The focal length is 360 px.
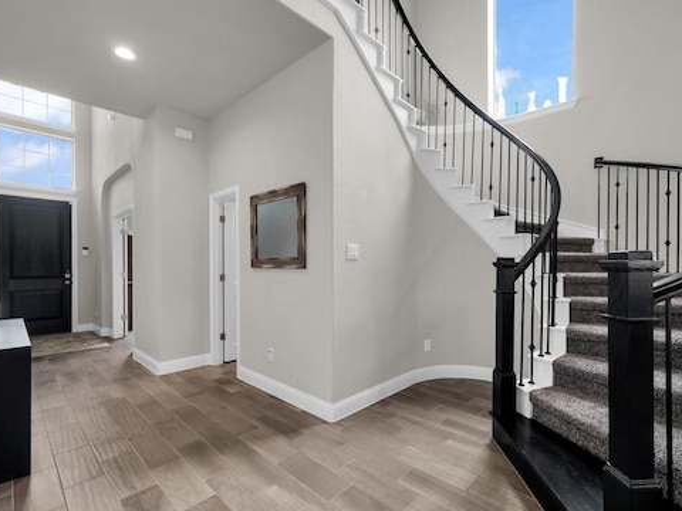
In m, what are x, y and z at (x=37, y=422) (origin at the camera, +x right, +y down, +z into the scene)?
(-2.32, 1.29, 2.94)

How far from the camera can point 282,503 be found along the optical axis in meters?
1.85

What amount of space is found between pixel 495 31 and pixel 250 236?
4.33 metres

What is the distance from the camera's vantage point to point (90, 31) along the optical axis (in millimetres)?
2802

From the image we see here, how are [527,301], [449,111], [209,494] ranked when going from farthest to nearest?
[449,111], [527,301], [209,494]

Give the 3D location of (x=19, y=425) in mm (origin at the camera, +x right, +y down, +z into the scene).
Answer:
(-1811, 962, 2165)

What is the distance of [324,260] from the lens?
2835mm

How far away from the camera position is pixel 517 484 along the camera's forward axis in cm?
188

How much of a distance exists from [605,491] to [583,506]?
0.29 m

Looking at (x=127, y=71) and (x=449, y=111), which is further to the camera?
(x=449, y=111)

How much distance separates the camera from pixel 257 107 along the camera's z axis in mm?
3564

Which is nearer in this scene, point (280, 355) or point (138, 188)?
point (280, 355)

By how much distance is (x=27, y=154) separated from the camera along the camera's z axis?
6.38m

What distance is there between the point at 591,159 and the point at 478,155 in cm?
128

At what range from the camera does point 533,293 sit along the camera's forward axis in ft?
8.61

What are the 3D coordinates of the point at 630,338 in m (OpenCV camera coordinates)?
(1.01, 0.29, 1.17)

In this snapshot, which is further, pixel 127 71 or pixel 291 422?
pixel 127 71

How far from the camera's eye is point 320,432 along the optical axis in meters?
2.59

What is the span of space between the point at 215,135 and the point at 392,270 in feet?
8.71

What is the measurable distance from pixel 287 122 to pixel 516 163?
2.69 metres

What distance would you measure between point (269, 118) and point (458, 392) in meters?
3.12

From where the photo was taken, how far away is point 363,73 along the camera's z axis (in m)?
3.06

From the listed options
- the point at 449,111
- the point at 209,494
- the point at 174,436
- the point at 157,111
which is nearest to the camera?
the point at 209,494
